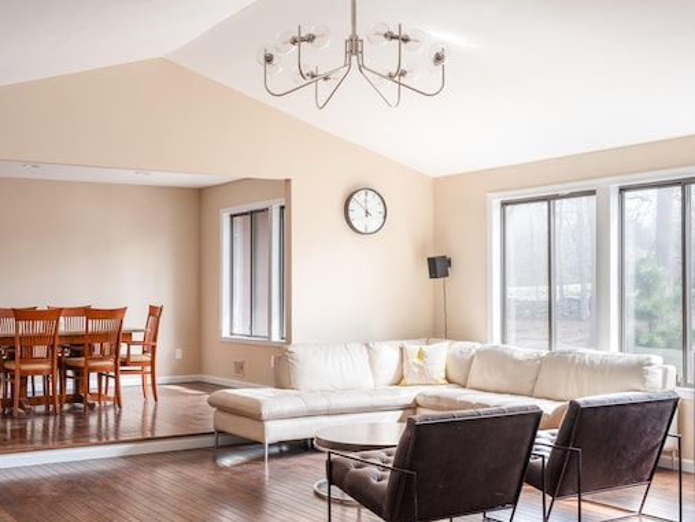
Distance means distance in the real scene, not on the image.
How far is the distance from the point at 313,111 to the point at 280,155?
503 mm

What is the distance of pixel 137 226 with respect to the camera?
35.2 ft

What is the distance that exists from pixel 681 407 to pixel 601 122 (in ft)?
7.28

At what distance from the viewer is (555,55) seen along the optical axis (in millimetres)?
5653

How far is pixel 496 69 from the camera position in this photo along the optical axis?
6062 millimetres

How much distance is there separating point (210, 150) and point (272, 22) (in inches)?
63.3

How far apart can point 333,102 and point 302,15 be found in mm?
1457

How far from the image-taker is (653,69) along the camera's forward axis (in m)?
5.49

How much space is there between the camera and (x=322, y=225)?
8.06 m

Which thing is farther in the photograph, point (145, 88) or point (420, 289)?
point (420, 289)

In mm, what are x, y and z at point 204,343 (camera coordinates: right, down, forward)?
(-1838, 1062, 10927)

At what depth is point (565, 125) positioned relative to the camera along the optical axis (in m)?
6.66

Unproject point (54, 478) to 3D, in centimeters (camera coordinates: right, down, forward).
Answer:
(-204, 152, 590)

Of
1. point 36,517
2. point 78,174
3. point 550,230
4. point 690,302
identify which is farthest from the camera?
point 78,174

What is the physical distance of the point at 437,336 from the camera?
8.62 metres

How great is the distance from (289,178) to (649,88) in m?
3.40

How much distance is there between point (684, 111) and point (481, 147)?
2.01 meters

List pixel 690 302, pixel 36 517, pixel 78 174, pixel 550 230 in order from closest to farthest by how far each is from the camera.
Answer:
pixel 36 517
pixel 690 302
pixel 550 230
pixel 78 174

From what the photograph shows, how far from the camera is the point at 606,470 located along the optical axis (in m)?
4.57

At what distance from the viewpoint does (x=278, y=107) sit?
779 centimetres

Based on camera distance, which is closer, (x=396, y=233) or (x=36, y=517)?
(x=36, y=517)

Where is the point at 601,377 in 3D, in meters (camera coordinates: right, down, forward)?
(1.89, 0.87, 6.25)

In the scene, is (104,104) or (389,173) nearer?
(104,104)
